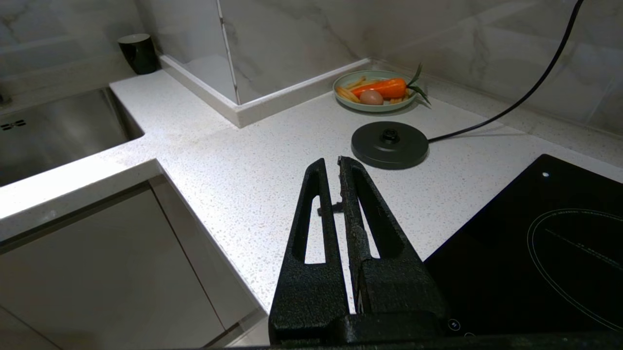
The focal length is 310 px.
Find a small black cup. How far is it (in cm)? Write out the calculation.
Pixel: (135, 44)
Endpoints: (125, 58), (154, 49)
Size in the image = √((154 − 125)² + (58 − 49)²) = 30 px
True size ≈ 8.6 cm
Depth = focal length × true size / size in the image = 310 × 8.6 / 30 = 88.9 cm
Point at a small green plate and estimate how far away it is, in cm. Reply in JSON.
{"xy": [349, 78], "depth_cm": 79.9}
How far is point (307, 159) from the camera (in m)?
0.581
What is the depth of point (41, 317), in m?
0.634
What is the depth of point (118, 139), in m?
1.012
